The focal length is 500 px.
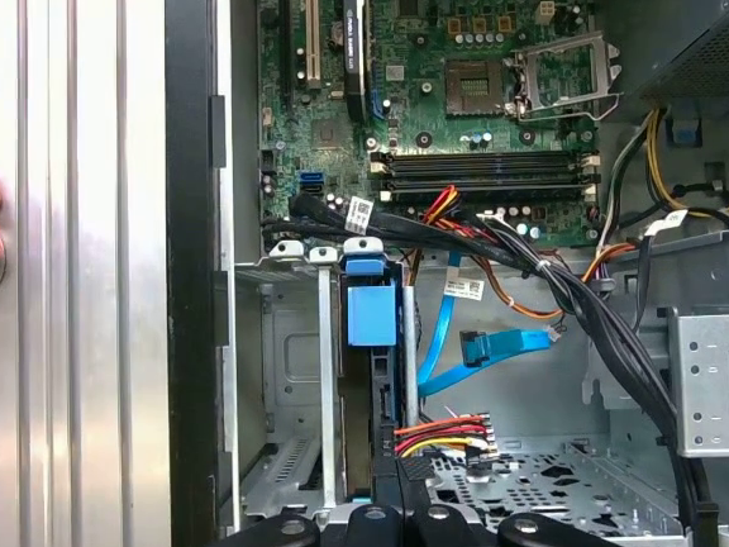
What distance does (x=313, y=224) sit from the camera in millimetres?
310

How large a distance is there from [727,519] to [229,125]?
293 millimetres

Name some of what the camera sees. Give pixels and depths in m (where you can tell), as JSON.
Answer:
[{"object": "slim light-blue cable", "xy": [441, 322]}, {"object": "boxy grey perforated drive cage", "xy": [713, 384], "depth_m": 0.212}]

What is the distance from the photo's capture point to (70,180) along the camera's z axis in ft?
1.292

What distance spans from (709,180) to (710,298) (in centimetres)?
17.6

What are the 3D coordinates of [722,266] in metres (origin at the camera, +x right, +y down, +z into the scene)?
(0.170, -0.003, 0.237)

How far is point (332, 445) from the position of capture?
0.221m

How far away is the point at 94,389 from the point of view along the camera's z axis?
0.383m

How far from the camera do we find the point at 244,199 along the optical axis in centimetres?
32.5

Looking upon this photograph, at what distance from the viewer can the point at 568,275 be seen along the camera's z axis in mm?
299

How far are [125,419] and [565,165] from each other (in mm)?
378

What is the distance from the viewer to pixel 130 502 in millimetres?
378

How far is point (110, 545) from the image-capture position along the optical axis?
37.5cm

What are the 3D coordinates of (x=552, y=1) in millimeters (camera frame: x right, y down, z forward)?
(135, -195, 362)

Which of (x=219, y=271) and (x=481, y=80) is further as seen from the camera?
(x=481, y=80)

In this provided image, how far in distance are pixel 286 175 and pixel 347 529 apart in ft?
0.980

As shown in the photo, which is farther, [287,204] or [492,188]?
[287,204]

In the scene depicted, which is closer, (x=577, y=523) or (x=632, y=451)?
(x=577, y=523)
